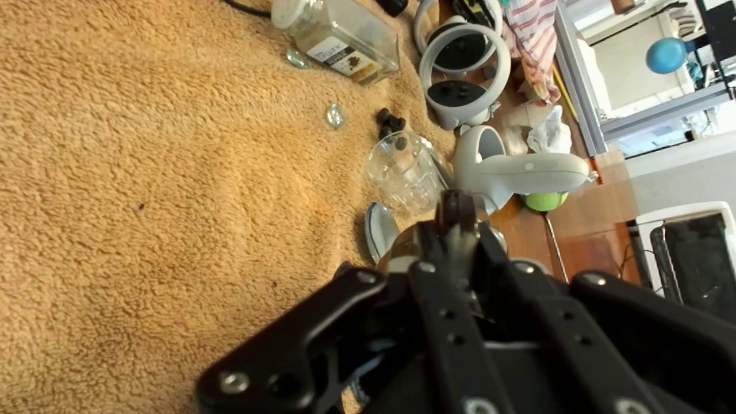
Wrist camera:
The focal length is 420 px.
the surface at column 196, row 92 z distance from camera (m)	0.24
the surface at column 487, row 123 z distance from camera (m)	0.56
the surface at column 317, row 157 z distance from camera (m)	0.31
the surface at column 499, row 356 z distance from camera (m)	0.09
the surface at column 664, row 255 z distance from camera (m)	0.99
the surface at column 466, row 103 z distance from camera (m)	0.43
